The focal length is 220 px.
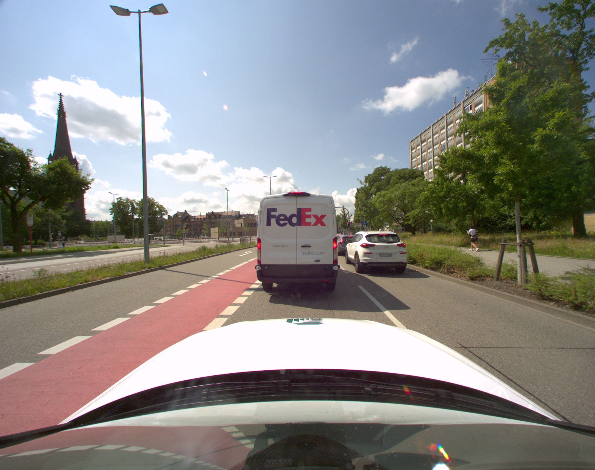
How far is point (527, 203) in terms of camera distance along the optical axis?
13.9 m

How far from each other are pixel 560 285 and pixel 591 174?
14669mm

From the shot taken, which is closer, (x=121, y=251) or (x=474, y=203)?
(x=474, y=203)

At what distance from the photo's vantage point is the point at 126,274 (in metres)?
8.12

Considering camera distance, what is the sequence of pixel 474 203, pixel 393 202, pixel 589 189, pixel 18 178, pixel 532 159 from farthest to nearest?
pixel 393 202 > pixel 18 178 > pixel 474 203 > pixel 589 189 > pixel 532 159

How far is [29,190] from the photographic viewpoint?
21979 mm

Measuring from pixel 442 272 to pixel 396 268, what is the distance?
1540 mm

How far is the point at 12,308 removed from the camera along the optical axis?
474 centimetres

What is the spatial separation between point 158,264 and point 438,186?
19241 mm

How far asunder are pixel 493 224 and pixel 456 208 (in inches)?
562

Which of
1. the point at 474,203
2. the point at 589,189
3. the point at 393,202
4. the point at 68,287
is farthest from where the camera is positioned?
the point at 393,202

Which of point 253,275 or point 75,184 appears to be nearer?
point 253,275

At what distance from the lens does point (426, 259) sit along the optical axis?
9006 mm

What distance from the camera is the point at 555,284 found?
175 inches

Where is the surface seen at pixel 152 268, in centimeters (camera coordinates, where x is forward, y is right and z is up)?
(965, -649, -149)

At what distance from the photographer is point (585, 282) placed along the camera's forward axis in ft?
12.8

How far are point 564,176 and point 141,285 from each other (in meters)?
21.0

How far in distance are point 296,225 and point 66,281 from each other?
23.5ft

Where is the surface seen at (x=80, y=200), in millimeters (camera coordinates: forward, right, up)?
(24347, -24142, 3646)

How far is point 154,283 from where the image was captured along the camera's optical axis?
718 cm

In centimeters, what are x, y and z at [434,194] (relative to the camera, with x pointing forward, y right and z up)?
(1739, 1038, 305)

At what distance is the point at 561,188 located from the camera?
1239 cm

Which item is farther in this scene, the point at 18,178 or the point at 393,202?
the point at 393,202
